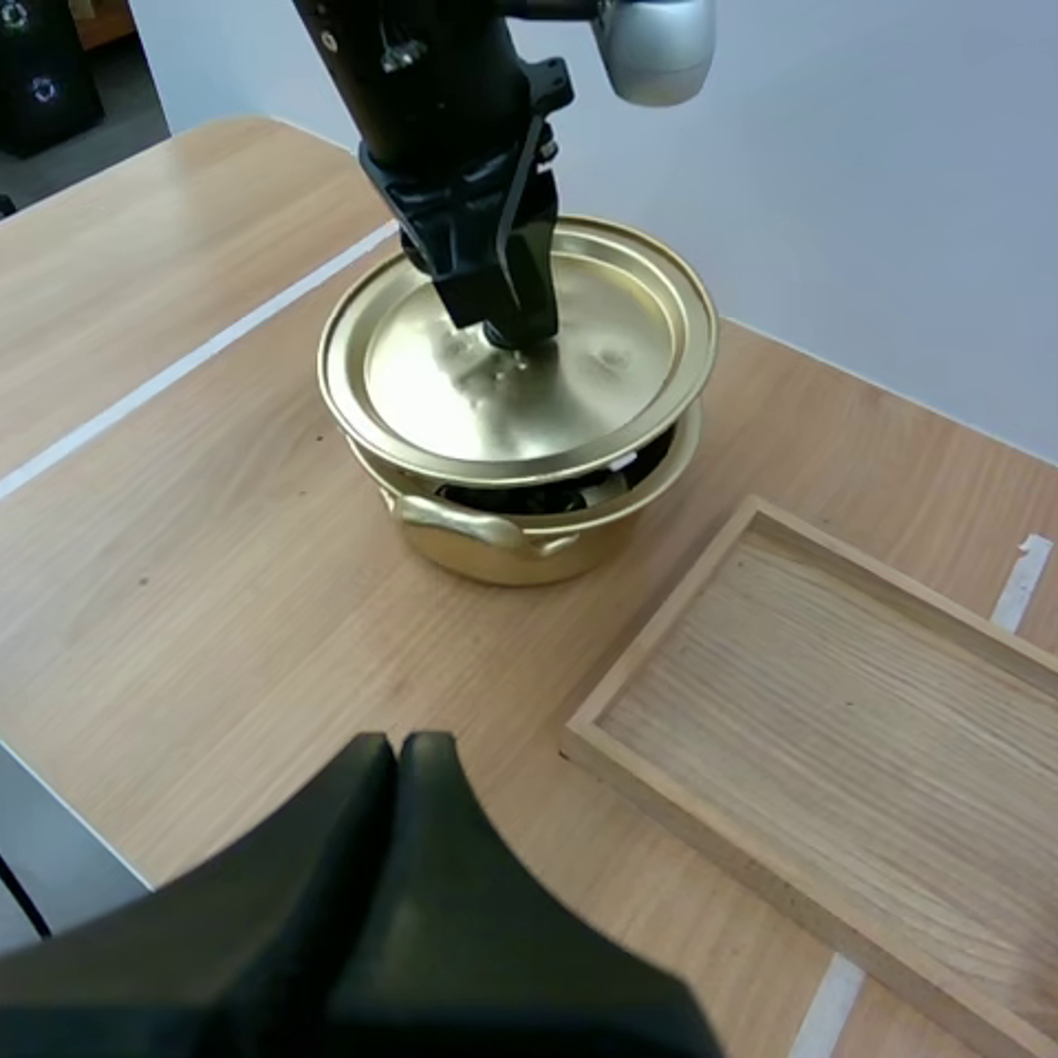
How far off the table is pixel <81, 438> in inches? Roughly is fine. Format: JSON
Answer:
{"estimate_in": 0}
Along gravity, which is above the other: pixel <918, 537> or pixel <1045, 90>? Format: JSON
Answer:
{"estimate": "pixel <1045, 90>"}
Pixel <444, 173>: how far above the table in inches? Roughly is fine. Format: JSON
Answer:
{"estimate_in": 8}
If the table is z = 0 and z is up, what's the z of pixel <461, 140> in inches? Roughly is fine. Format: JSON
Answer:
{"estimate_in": 8}
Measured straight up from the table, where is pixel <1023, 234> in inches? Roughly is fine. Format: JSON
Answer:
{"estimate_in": 4}
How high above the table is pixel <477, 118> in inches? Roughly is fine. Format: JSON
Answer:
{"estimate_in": 8}
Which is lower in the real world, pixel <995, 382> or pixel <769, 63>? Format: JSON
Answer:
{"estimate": "pixel <995, 382>"}
